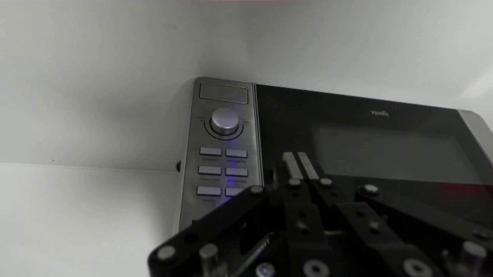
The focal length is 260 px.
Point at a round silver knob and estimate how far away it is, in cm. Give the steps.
Position in the image: (225, 120)
Opposite edges: (212, 113), (237, 129)
Apparent size = √((237 - 212)² + (129 - 113)²) = 30 px
Real size ≈ 3.2 cm
Depth = focal length · real size / apparent size = 260 · 3.2 / 30 = 27.7 cm
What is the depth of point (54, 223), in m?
0.48
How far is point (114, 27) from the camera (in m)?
0.29
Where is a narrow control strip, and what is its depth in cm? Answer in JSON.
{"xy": [222, 181], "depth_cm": 25.8}
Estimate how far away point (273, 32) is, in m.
0.30
